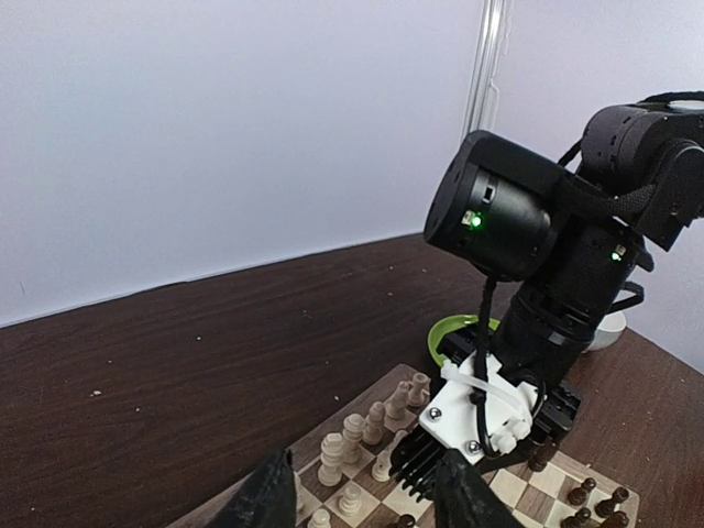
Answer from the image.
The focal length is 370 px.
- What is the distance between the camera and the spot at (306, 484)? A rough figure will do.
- ~0.24 meters
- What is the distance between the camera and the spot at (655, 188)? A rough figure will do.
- ~0.13 meters
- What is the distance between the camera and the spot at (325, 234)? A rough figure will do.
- ~0.67 meters
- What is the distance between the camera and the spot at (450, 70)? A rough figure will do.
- ~0.69 meters
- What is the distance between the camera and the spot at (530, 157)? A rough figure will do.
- ~0.16 meters
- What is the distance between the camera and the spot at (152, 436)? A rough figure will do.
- ~0.28 meters
